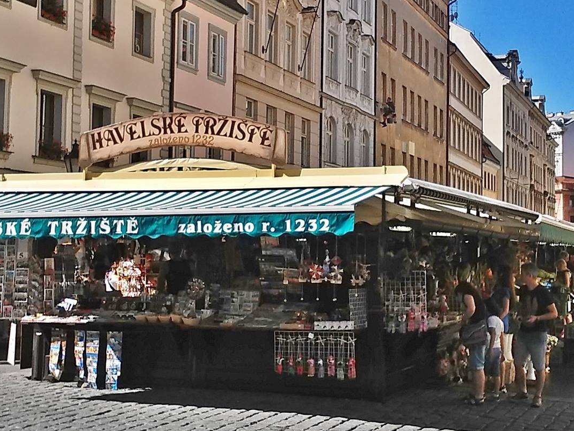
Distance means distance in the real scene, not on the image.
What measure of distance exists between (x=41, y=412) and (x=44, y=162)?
13.5 meters

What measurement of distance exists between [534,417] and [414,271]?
132 inches

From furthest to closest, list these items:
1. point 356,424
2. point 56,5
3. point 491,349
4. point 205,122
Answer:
point 56,5 > point 205,122 > point 491,349 > point 356,424

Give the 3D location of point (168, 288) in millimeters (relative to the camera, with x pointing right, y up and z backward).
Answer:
(-1742, -1071, -15395)

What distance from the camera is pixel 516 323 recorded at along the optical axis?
13281mm

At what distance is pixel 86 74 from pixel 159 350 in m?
13.2

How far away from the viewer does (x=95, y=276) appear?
17.3 metres

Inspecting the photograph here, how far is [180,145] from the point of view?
15.6m

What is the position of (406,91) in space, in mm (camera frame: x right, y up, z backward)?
(6027, 6230, -51544)

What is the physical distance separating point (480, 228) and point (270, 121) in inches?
816

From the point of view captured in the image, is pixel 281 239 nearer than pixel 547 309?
No

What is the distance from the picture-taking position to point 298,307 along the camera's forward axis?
13.8 meters

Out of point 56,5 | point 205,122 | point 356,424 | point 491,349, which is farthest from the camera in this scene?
point 56,5

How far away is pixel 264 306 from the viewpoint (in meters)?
14.0

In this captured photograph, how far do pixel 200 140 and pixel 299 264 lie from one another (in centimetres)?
237

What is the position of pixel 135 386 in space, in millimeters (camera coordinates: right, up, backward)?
(-2012, -2266, -13947)

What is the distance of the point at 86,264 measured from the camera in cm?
1700

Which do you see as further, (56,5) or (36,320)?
(56,5)

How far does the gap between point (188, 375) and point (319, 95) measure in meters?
26.6

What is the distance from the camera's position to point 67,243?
1704 centimetres

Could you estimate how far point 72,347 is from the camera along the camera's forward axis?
46.6 ft

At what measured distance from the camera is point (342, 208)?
1153 centimetres
